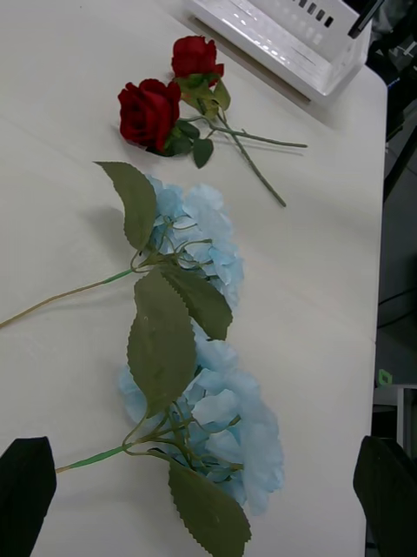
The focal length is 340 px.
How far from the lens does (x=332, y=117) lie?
2.432 ft

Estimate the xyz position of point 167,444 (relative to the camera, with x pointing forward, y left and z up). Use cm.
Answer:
(30.3, 3.5, -14.8)

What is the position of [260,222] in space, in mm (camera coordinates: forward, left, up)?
(498, -78, 82)

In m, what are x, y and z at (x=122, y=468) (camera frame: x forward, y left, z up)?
(0.292, 0.073, -0.164)

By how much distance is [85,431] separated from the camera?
0.960ft

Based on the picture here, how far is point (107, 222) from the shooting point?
0.39 metres

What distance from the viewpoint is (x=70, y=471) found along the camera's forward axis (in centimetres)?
27.6

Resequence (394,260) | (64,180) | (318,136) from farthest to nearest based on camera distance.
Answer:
(394,260) → (318,136) → (64,180)

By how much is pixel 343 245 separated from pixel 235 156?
227mm

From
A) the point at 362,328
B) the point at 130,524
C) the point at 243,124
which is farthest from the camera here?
the point at 243,124

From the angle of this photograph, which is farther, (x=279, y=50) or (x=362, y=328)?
(x=279, y=50)

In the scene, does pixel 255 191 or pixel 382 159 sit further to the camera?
pixel 382 159

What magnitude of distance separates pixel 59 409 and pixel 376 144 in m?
0.82

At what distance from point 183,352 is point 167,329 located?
0.073 ft

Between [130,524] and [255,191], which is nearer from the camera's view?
[130,524]

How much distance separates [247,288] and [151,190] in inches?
6.79

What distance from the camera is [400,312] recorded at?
176.6cm

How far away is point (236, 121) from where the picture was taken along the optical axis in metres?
0.59

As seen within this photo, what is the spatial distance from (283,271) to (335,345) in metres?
0.12

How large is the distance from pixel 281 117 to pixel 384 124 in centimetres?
36.4

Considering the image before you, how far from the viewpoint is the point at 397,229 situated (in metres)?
2.09

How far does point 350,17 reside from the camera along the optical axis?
77.2 centimetres

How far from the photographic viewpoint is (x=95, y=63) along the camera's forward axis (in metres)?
0.50
